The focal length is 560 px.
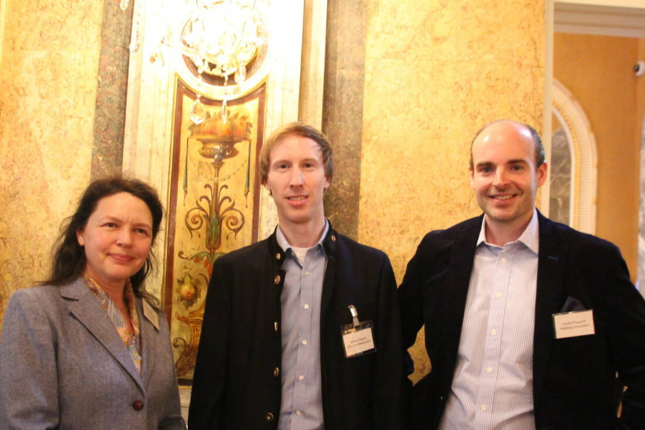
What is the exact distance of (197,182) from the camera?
2461 mm

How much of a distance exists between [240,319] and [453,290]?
2.19 feet

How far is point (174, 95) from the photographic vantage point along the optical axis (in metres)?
2.49

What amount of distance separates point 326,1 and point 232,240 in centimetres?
112

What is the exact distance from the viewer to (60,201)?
98.8 inches

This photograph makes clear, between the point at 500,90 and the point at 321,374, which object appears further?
the point at 500,90

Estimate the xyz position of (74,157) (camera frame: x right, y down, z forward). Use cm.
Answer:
(-110, -26, 252)

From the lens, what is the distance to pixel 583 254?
5.66ft

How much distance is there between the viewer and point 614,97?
607 centimetres

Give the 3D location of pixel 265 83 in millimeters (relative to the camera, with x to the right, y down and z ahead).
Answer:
(-248, -567, 2468)

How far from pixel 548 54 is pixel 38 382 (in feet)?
7.90

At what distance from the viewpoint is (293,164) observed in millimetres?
1737

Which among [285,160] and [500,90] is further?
[500,90]

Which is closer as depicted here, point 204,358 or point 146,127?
point 204,358

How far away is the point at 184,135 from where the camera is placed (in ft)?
8.14

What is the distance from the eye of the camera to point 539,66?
2517 millimetres

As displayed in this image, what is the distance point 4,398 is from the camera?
55.1 inches

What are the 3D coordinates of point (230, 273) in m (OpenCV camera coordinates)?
(-0.29, 0.18, 1.77)

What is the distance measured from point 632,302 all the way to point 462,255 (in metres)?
0.51

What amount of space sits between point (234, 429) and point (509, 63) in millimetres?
1903

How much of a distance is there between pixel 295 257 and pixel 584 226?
528 cm
